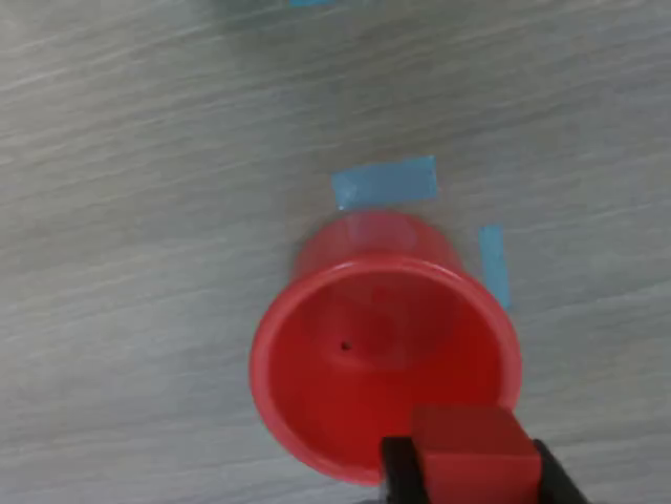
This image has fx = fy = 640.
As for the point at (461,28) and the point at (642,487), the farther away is the point at (642,487).
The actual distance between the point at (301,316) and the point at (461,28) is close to 0.13 m.
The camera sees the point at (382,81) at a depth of 0.26 m.
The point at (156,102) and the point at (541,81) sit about 0.15 m from each other.
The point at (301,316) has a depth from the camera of 0.27 m.
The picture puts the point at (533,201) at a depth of 0.27 m.
